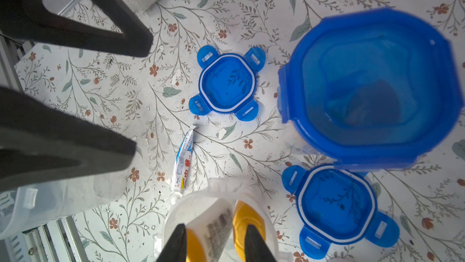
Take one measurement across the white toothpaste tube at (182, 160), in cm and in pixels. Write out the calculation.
Actual size ≈ 9.1 cm
Edge pixels: (176, 191), (190, 126)
Apparent size = sqrt((190 - 176)^2 + (191 - 126)^2) = 66 px
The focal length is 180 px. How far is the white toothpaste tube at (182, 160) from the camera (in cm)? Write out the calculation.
Distance = focal length * actual size / apparent size = 180 * 9.1 / 66 = 24.8 cm
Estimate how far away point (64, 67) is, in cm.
35.6
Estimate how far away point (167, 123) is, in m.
0.288
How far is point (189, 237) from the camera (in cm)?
8.8
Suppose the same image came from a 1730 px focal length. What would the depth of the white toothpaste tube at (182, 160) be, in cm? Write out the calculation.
Distance = focal length * actual size / apparent size = 1730 * 9.1 / 66 = 238.5 cm
